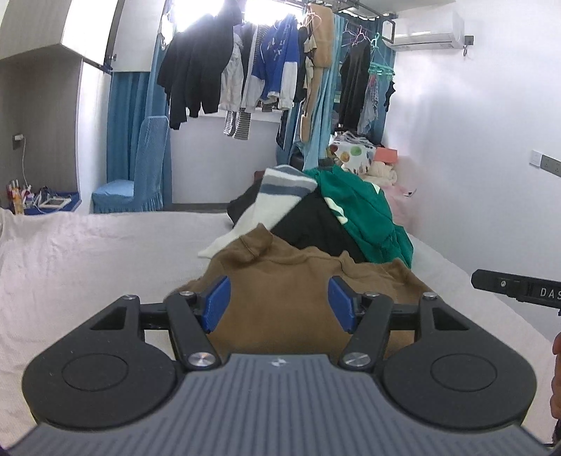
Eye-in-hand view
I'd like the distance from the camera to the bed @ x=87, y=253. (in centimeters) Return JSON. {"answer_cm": 63.4}
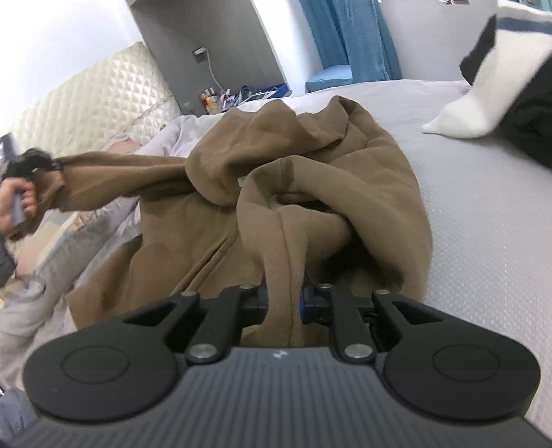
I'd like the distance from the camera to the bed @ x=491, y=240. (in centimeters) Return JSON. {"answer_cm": 20.4}
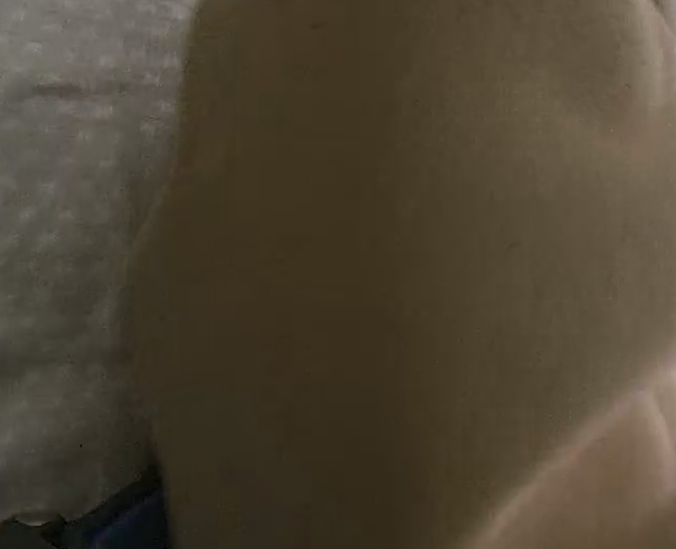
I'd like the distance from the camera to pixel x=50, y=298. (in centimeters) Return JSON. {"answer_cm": 13.6}
